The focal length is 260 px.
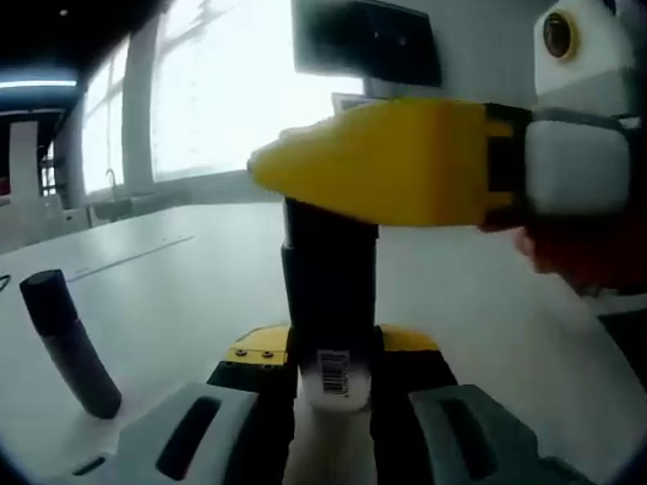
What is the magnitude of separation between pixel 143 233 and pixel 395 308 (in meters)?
0.624

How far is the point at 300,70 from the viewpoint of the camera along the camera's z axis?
0.709m

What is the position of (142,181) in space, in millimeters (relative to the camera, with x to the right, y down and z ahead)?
(-1622, -494, 1861)

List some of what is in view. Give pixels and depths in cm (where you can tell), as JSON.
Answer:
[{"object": "cosmetic bottle", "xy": [330, 285], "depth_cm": 8.1}, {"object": "white table", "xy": [179, 298], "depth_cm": 22.9}, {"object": "monitor", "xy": [363, 38], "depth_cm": 71.7}, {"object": "dark cylinder", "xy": [71, 343]}]

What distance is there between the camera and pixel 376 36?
2.377 feet

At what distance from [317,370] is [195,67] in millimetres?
2029

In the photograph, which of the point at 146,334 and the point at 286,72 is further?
the point at 286,72

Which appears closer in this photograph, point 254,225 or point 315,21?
point 254,225

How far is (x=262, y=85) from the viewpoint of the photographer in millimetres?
1247

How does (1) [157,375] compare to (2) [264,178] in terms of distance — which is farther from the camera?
(1) [157,375]

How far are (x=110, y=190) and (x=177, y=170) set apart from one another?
135.6 centimetres

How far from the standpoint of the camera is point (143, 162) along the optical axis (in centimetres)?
179.5

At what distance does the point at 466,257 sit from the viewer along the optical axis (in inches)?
10.61

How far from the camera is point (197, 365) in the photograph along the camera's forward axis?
13.8 cm

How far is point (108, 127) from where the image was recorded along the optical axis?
6.450 feet

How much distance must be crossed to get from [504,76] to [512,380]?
48.84 inches

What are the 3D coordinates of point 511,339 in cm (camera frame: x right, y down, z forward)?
(12.1, 6.8, 12.7)

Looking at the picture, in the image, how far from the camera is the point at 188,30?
4.297 feet
